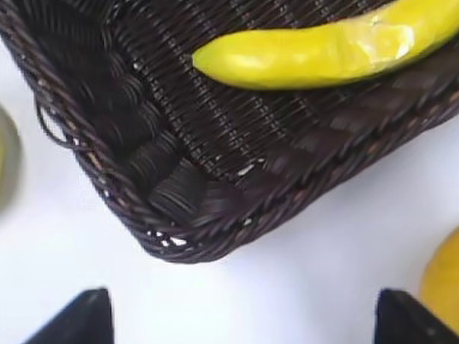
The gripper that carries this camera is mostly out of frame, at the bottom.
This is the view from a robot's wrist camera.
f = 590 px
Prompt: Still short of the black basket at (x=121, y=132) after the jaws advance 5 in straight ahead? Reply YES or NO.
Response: YES.

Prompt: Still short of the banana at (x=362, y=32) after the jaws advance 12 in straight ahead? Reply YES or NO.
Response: NO.

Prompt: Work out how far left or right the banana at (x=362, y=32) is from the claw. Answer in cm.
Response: 6.6 right

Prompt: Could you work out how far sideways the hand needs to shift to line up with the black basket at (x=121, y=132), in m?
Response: 0.062 left

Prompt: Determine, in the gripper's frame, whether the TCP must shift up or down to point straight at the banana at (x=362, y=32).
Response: up

